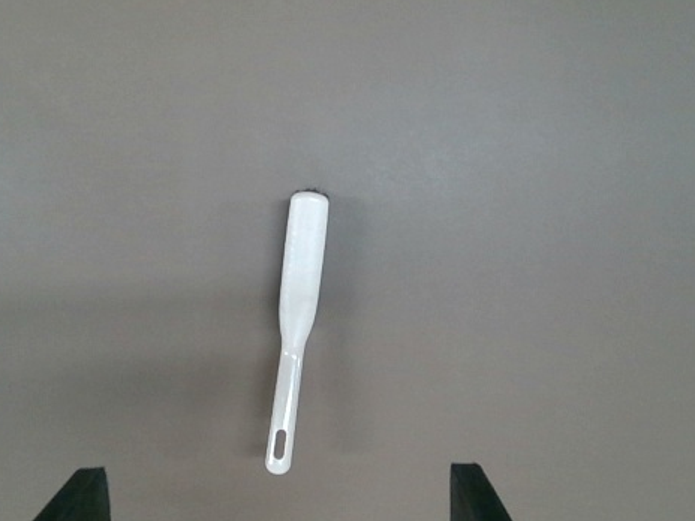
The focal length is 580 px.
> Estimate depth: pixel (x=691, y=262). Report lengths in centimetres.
63.4cm
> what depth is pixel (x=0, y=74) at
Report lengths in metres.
0.586m
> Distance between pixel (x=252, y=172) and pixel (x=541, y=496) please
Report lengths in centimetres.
47.8cm
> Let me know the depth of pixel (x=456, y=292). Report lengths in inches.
24.7in
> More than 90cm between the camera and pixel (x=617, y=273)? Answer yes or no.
no
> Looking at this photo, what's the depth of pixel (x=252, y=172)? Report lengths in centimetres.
60.7cm
